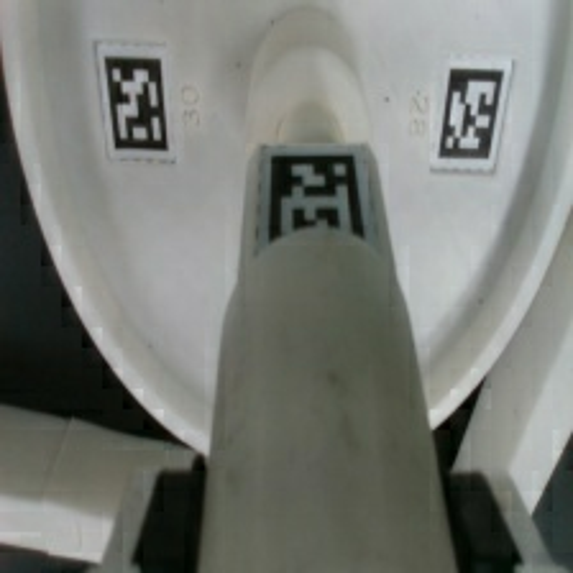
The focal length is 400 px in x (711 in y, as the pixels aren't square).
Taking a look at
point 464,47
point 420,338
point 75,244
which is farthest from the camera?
point 420,338

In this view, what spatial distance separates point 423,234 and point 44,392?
7.21 inches

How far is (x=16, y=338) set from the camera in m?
0.188

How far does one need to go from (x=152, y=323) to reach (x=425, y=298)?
0.122 m

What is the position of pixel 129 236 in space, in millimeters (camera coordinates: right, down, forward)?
(-67, -11, 167)

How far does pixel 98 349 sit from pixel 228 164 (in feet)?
0.282

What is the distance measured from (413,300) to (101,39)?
138 mm

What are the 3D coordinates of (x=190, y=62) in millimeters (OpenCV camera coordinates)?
(-36, -44, 146)

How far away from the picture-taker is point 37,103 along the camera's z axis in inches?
5.82

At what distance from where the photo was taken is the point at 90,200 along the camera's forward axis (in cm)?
16.2

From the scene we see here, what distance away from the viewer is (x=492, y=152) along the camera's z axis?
0.520 feet

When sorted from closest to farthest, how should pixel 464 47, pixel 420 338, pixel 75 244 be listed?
pixel 464 47 → pixel 75 244 → pixel 420 338

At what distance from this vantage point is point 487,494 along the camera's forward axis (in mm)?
80

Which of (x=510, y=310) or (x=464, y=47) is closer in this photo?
(x=464, y=47)

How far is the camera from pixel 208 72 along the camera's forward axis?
14.7cm

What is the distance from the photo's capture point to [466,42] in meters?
0.145

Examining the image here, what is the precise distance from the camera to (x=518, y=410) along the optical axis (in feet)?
0.595

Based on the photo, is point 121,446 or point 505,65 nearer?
point 505,65

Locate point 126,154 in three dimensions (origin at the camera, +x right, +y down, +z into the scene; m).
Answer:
(-0.063, -0.028, 0.156)

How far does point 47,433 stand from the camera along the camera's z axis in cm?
19.5

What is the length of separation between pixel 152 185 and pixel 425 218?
0.365 feet

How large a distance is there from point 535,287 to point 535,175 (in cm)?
2.7
